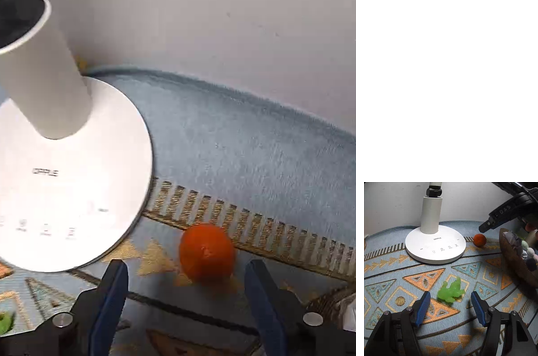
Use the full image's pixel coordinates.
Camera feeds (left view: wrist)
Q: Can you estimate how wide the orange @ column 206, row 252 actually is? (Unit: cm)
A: 3.6
